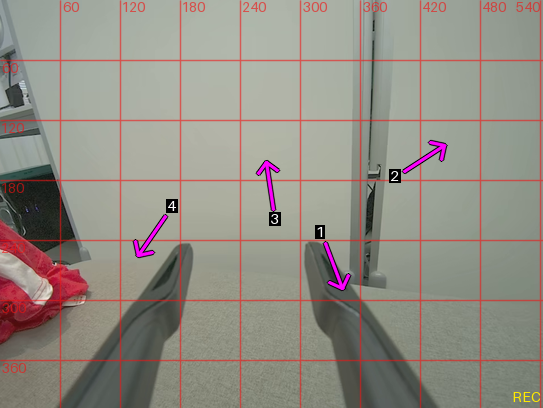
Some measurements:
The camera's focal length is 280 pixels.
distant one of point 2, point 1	Point 2.
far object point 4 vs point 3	Point 4.
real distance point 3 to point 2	0.365 m.
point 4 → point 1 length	0.949 m.
